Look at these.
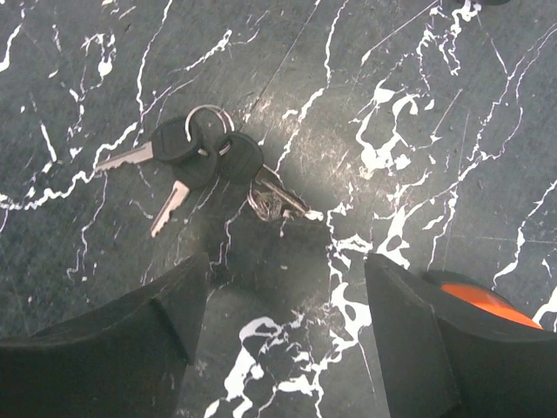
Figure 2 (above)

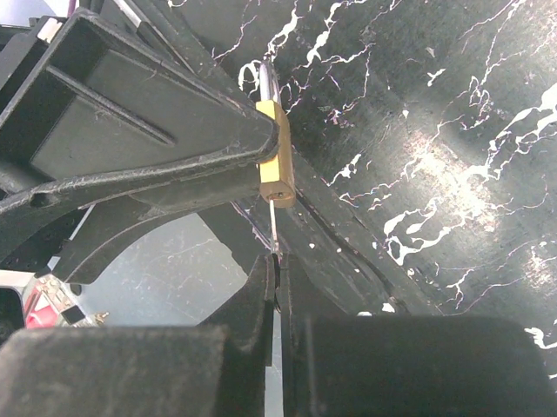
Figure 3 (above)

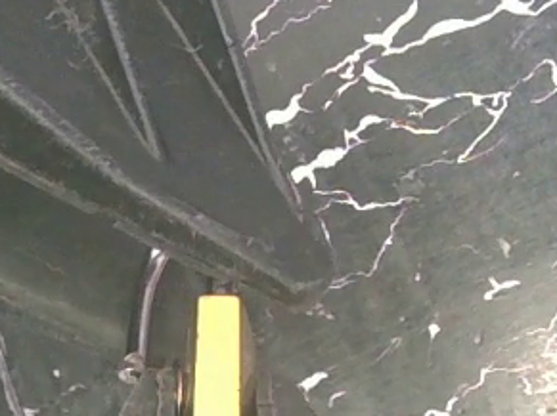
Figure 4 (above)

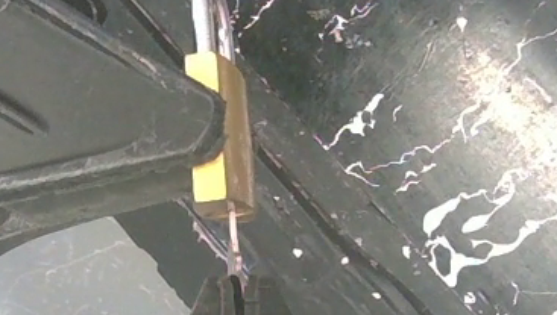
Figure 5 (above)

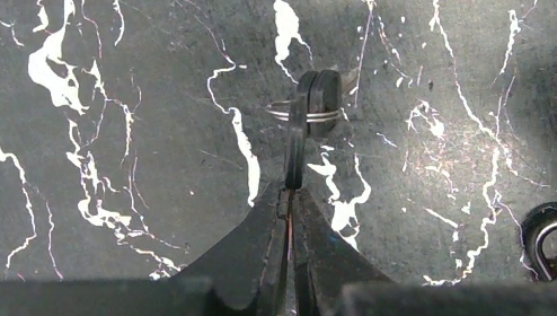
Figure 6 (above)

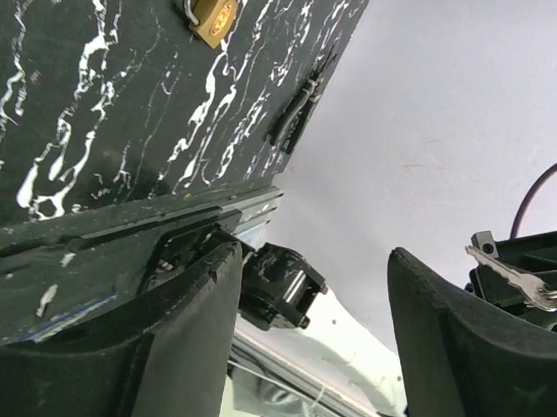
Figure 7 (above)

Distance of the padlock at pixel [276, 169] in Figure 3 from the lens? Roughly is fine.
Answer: 13 cm
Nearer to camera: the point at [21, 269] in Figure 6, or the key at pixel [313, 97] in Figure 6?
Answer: the key at pixel [313, 97] in Figure 6
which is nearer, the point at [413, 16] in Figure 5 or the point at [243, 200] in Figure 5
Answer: the point at [243, 200] in Figure 5
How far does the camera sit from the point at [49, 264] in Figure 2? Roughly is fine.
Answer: 19 cm
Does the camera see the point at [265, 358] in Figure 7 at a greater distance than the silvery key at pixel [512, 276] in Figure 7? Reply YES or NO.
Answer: YES
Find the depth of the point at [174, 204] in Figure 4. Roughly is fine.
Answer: 13 cm
